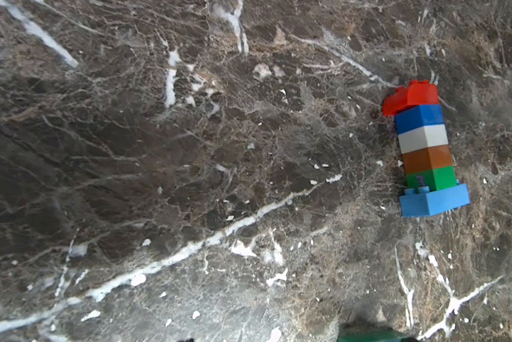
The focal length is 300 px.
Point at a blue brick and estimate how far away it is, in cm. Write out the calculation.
Position in the image: (423, 115)
Edges: (396, 122), (441, 112)
Apparent size = √((441 - 396)² + (122 - 112)²) = 46 px
True size ≈ 4.3 cm
Depth = focal length × true size / apparent size = 300 × 4.3 / 46 = 28.0 cm
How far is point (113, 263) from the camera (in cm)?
17.7
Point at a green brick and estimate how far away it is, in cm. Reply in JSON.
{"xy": [438, 179], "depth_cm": 28.3}
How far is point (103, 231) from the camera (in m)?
0.18
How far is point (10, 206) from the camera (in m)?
0.16
